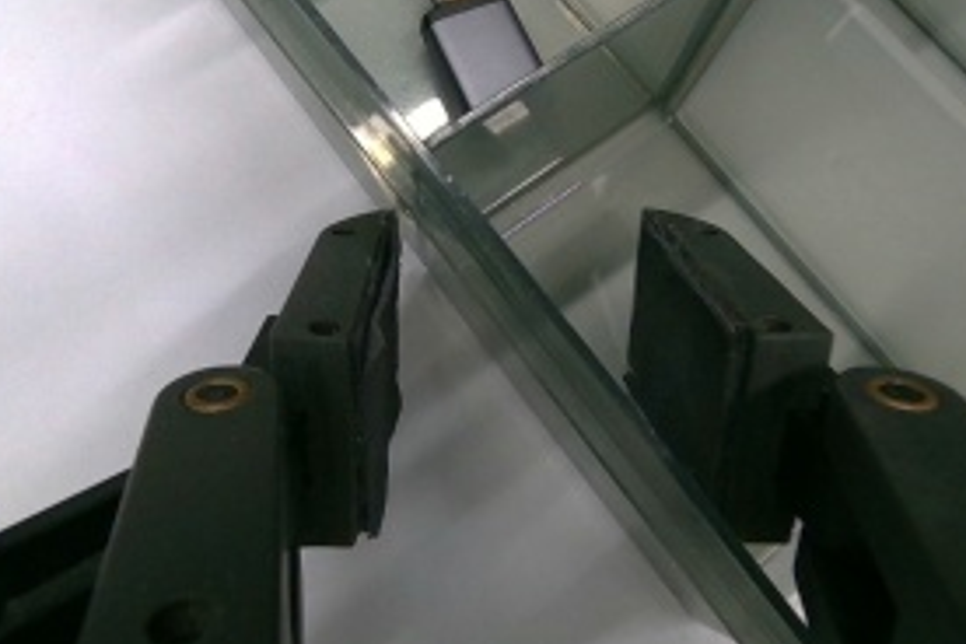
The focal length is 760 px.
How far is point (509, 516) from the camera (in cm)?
10.3
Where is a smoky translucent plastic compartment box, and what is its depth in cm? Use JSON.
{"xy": [880, 57], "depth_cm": 8.1}
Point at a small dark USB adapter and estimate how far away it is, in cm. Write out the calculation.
Location: (481, 50)
Opposite edges: (431, 50), (513, 10)
Apparent span = sqrt((513 - 431)**2 + (50 - 10)**2) = 91 px
Real span ~ 1.4 cm
Distance from the camera = focal length * real span / apparent span = 760 * 1.4 / 91 = 11.7 cm
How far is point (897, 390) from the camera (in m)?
0.06
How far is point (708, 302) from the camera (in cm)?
7.1
